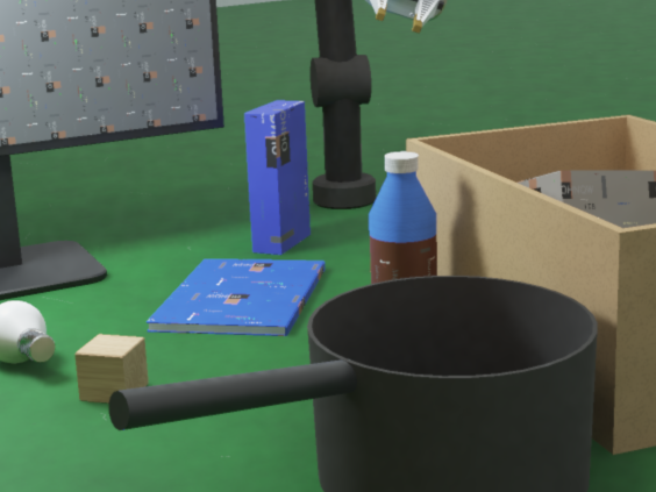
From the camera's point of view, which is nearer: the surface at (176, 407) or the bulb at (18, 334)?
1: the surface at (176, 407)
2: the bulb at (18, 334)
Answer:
1
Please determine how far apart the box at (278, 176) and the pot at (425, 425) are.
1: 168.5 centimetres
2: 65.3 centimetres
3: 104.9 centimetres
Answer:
2
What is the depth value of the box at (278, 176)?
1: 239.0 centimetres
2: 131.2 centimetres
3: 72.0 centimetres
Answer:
2
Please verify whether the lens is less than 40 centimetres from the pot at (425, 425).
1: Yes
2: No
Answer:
2
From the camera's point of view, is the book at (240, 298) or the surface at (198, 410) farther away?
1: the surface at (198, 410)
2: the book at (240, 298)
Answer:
2
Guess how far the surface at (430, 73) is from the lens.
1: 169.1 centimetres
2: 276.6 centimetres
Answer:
2
